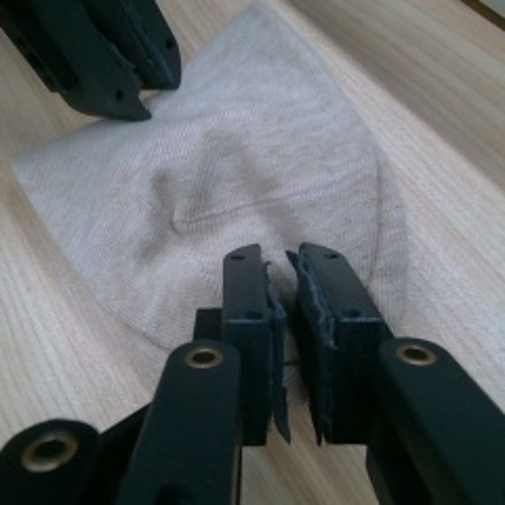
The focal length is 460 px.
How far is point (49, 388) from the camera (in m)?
0.118
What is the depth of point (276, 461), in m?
0.105
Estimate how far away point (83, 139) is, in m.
0.121
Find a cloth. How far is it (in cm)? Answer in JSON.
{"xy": [253, 165], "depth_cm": 10.9}
